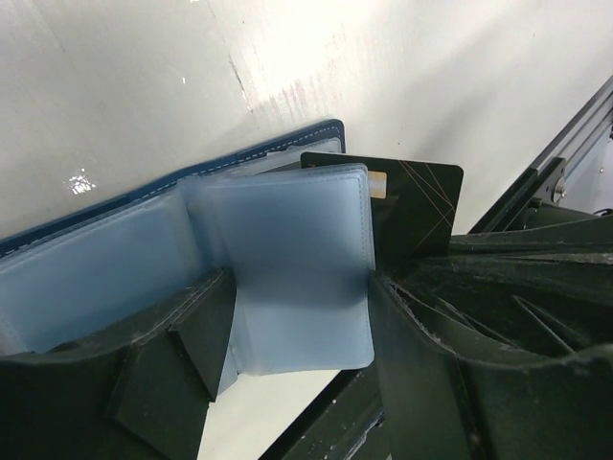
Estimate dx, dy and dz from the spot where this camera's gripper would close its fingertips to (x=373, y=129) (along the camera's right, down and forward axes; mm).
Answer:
(40, -69, 48)

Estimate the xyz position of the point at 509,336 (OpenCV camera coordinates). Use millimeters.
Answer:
(76, 40, 138)

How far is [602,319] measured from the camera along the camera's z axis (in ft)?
0.379

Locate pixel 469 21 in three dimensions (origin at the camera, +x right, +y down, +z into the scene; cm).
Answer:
(10.0, -12.7, 22.7)

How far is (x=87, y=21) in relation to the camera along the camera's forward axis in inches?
4.14

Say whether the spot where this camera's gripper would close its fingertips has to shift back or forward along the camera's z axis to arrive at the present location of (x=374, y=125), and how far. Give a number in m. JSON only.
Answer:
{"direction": "forward", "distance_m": 0.048}

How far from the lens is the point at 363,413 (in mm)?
285

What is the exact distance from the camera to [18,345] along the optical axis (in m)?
0.110

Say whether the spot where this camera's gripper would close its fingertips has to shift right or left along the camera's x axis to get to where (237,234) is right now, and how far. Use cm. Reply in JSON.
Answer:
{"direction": "left", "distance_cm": 2.0}

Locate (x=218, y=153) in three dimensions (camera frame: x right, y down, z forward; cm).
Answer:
(-3.3, -2.9, 14.4)

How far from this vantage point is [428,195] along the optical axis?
12.6cm

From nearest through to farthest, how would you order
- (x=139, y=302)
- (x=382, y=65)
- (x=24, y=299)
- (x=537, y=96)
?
(x=24, y=299) < (x=139, y=302) < (x=382, y=65) < (x=537, y=96)

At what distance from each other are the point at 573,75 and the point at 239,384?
1.412 feet

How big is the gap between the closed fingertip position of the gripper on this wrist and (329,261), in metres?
0.018

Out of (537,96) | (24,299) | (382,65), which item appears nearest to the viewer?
(24,299)

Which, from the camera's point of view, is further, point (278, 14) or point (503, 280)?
point (278, 14)

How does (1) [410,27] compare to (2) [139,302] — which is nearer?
(2) [139,302]

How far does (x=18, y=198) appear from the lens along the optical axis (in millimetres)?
107

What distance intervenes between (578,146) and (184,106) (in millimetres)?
503

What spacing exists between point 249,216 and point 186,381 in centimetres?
5.8

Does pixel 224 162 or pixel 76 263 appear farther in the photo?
pixel 224 162

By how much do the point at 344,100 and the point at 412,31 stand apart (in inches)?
2.34

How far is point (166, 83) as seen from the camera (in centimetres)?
12.3

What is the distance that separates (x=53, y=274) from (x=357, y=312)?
10.5 cm

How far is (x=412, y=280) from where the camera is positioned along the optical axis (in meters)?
0.141

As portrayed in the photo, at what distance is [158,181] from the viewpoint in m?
0.131
